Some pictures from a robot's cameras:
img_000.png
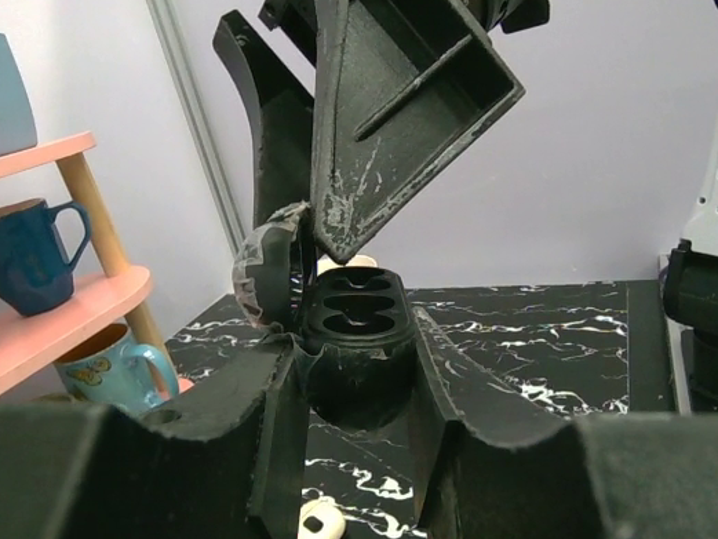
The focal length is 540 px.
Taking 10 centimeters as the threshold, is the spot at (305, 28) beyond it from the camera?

yes

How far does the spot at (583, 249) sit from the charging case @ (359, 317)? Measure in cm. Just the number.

76.7

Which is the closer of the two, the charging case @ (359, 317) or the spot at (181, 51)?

charging case @ (359, 317)

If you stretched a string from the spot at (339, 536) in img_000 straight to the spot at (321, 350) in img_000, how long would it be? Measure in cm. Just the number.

40.6

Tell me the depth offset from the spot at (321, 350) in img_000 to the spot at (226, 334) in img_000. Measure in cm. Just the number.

78.4

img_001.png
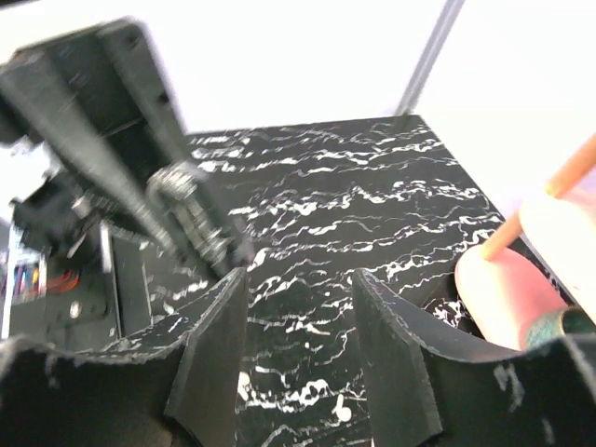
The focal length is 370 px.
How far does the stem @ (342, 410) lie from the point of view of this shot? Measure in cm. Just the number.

47.3

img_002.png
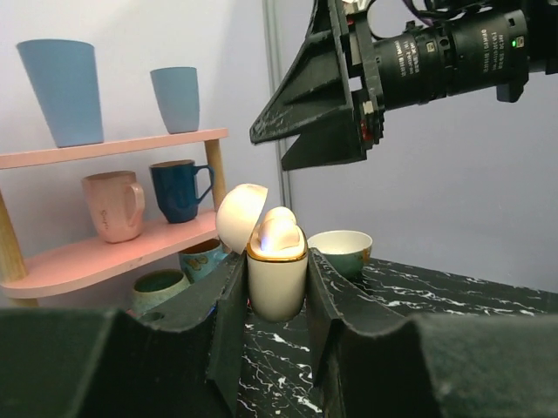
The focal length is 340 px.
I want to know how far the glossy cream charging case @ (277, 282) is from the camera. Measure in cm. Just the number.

11.5

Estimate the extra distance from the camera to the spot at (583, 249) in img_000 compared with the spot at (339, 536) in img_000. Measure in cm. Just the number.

35.2

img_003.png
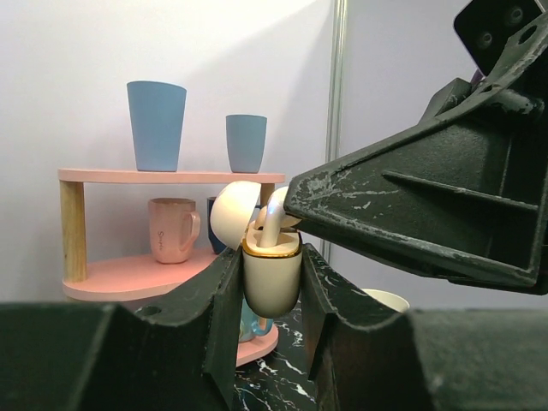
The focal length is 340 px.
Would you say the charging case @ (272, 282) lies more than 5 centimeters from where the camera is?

yes

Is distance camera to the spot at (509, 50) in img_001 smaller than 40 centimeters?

no

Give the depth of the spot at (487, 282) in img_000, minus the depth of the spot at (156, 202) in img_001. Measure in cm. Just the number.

70.2

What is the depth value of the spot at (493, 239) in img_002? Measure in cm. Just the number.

74.1

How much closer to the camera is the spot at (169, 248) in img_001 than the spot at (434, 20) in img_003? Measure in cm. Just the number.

60.5

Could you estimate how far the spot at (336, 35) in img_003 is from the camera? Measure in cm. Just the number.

99.4

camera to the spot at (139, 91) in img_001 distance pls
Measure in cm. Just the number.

19.5

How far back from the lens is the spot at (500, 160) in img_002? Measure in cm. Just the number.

69.4

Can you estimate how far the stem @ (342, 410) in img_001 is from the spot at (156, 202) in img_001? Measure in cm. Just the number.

40.3

